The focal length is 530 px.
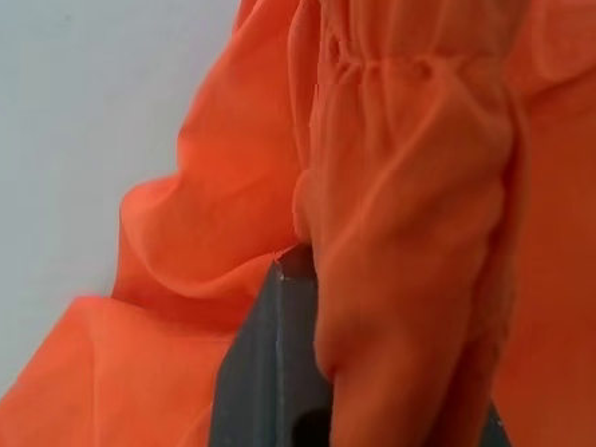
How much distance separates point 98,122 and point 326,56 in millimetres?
225

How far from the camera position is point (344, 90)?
0.218ft

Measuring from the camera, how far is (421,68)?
6.3 cm

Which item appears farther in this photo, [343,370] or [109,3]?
[109,3]

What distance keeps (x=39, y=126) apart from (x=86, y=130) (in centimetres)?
3.0

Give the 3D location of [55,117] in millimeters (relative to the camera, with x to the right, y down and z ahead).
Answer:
(-128, -57, 273)

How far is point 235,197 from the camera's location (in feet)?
0.374

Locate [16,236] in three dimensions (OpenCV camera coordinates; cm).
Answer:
(-14.0, 0.6, 25.5)

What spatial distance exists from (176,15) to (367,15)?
24.0 centimetres

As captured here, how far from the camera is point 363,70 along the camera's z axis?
0.214 ft

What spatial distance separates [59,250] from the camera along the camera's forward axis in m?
0.247

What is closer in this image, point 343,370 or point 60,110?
point 343,370

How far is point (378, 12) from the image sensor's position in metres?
0.064

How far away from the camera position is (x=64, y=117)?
0.271 meters

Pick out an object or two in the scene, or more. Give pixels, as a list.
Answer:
- gathered waistband [409,220]

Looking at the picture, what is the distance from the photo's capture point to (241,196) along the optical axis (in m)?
0.114

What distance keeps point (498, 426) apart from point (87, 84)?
0.875 ft
